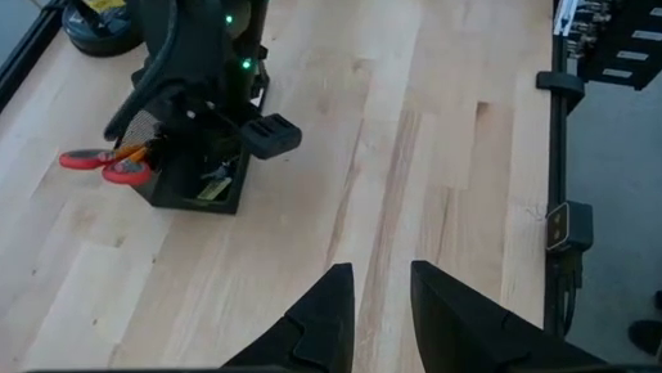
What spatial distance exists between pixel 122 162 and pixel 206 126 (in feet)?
0.271

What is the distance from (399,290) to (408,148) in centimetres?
17.7

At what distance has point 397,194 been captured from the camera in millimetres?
487

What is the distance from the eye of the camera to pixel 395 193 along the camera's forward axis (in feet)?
1.603

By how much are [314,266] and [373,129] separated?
192mm

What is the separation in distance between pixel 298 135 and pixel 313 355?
34.7 centimetres

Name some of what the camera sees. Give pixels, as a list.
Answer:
- black mesh organizer (199,192)

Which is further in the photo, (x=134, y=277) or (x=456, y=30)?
(x=456, y=30)

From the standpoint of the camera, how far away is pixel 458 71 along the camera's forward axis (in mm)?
567

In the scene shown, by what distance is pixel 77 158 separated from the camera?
0.353 meters

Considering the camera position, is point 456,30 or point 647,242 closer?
point 456,30

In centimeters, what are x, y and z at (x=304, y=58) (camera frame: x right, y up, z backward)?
(-3.8, 18.0, -59.6)

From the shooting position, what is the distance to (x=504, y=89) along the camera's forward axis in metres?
0.548

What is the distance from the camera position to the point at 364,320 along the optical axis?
0.423 m

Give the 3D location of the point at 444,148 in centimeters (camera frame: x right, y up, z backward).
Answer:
(14.0, 4.6, -51.2)

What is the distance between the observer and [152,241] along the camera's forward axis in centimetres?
48.3

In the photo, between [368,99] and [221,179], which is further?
[368,99]

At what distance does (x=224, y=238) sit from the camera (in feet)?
1.566
